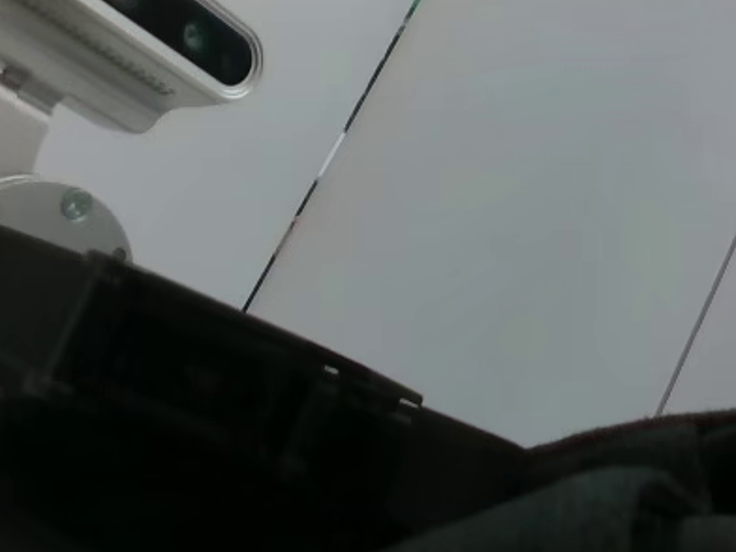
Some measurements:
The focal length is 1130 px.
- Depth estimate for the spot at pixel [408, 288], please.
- about 83.8 cm
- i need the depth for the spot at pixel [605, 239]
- about 74.1 cm
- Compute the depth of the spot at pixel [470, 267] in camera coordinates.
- about 80.8 cm
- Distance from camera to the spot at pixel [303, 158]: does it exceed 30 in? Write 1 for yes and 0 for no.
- 1
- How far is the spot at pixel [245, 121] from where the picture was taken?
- about 92.4 cm
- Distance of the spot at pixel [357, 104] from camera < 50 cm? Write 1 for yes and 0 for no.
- 0
